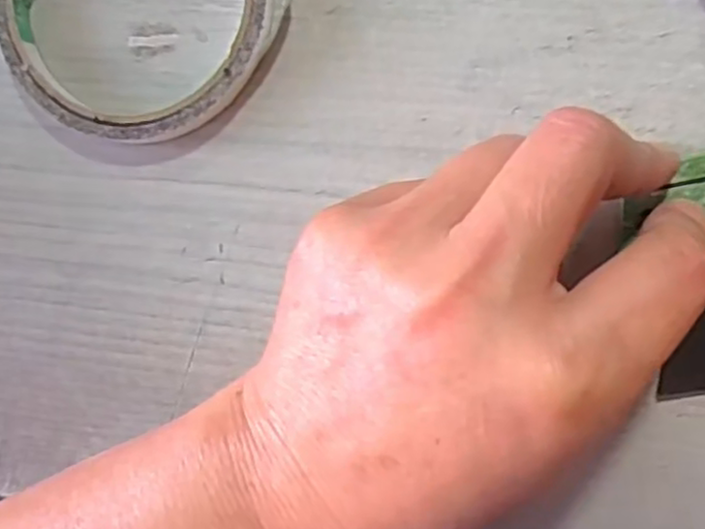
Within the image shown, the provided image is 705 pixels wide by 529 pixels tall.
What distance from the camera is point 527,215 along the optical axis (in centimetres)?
14.8

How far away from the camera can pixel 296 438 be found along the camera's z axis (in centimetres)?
17.3

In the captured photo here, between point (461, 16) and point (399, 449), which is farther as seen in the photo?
point (461, 16)

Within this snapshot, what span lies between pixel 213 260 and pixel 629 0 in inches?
5.74

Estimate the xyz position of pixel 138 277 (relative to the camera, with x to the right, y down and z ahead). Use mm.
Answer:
(-68, 4, 227)

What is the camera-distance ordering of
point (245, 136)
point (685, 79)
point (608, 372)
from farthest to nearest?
1. point (245, 136)
2. point (685, 79)
3. point (608, 372)

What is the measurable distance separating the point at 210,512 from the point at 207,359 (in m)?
0.06

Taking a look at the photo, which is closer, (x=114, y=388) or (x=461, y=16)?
(x=461, y=16)

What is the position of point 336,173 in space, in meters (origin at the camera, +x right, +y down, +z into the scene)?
(-0.005, -0.028, 0.216)

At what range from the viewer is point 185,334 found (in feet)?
0.74

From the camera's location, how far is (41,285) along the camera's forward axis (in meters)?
0.23

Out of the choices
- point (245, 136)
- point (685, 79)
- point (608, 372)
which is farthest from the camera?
point (245, 136)

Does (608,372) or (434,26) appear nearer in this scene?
(608,372)

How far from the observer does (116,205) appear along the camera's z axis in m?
0.23

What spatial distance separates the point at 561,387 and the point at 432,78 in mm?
108

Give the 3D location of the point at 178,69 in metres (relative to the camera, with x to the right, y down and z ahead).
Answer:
(-0.054, -0.061, 0.219)

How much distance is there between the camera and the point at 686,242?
0.15 metres

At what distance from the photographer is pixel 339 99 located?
21.4 cm

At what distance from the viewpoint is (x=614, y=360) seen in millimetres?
140

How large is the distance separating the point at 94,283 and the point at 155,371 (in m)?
0.03

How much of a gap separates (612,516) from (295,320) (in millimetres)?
114

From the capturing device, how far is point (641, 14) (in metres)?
0.20

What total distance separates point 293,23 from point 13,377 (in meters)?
0.15
